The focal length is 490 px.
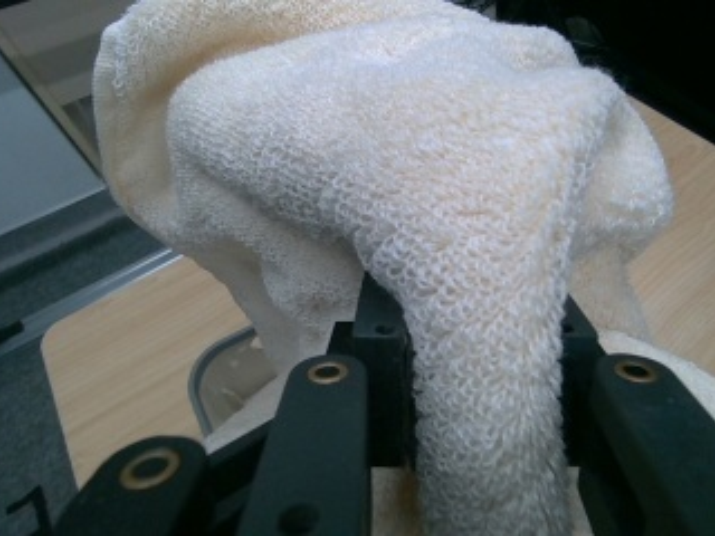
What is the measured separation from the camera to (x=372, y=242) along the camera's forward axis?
3.34 inches

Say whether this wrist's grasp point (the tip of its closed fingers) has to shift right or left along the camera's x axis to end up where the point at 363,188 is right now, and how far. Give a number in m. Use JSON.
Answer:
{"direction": "left", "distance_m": 0.020}

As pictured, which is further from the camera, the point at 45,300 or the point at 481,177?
the point at 45,300

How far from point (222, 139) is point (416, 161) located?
0.042 meters

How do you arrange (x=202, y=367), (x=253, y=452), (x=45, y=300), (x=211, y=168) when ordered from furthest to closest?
1. (x=45, y=300)
2. (x=202, y=367)
3. (x=211, y=168)
4. (x=253, y=452)

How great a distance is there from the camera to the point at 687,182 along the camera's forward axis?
554 mm

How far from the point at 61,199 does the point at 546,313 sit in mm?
1618

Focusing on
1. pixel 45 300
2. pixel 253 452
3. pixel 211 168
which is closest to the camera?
pixel 253 452

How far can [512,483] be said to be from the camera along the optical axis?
0.240 feet

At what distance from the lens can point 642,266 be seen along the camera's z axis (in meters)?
0.496

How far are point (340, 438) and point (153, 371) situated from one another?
494 mm

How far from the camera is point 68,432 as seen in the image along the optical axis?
1.573ft

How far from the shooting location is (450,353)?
0.076 m

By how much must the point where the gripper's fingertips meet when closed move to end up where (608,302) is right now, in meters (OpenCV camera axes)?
(0.046, 0.002, 0.011)

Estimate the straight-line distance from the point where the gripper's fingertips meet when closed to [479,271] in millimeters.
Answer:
36

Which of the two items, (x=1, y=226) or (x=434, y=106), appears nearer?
(x=434, y=106)

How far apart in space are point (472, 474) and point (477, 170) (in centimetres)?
4.9

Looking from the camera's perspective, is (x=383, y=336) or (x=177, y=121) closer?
(x=383, y=336)

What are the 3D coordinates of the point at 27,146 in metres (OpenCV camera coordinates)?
(-0.832, -0.310, 1.312)

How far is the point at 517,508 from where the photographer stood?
7.3cm

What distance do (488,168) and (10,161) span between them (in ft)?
5.055

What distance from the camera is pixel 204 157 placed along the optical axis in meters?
0.106

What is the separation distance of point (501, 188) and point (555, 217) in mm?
10

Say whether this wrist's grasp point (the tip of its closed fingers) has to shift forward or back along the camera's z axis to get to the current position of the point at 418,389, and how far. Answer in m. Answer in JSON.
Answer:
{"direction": "back", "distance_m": 0.033}

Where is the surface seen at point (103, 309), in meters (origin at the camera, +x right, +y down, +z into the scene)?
(-0.275, 0.045, 0.558)

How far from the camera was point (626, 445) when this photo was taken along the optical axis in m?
0.057

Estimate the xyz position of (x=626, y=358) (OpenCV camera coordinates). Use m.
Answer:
(0.041, 0.014, 0.070)
